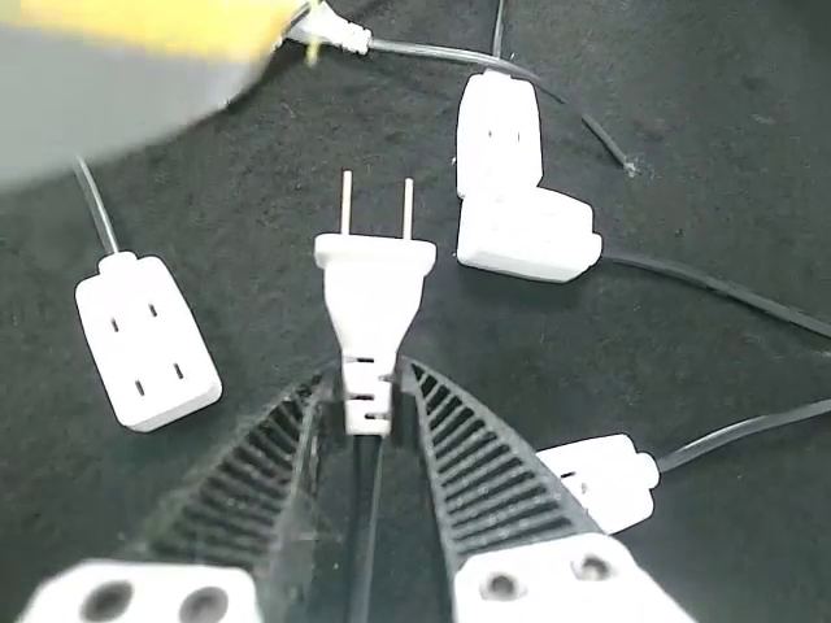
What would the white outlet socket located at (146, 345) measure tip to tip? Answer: 5.9 centimetres, roughly.
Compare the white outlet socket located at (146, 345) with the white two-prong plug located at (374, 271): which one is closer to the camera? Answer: It looks like the white two-prong plug is nearer.
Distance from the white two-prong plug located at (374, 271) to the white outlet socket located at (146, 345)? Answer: Around 9.5 centimetres, point to point.
